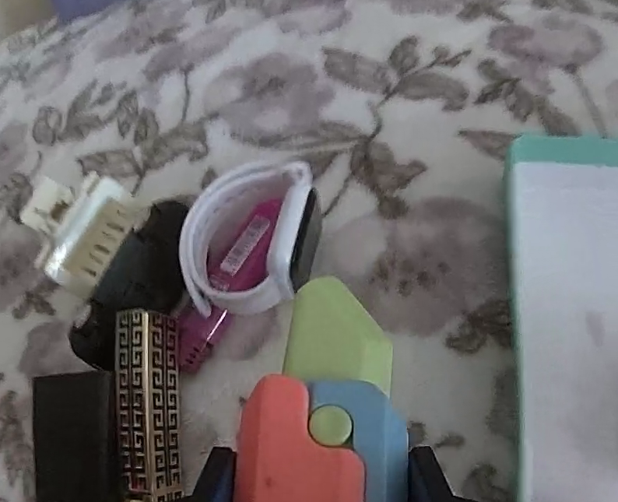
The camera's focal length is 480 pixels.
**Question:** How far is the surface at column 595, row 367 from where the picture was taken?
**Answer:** Approximately 14.6 centimetres.

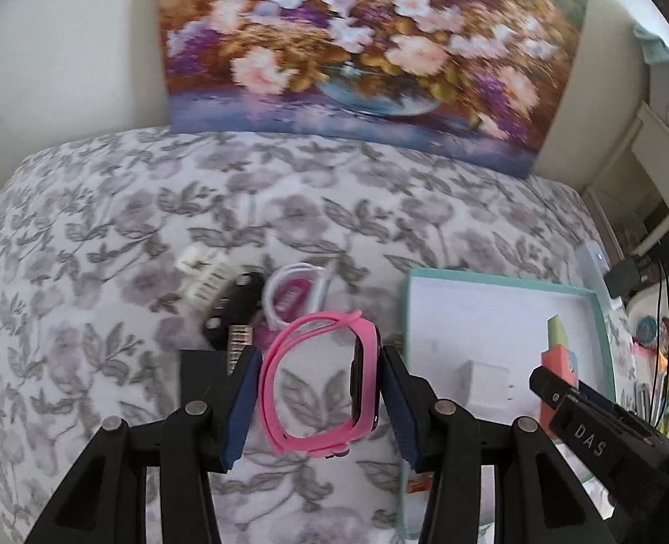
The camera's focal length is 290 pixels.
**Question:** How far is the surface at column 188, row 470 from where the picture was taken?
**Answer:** Approximately 4.7 centimetres.

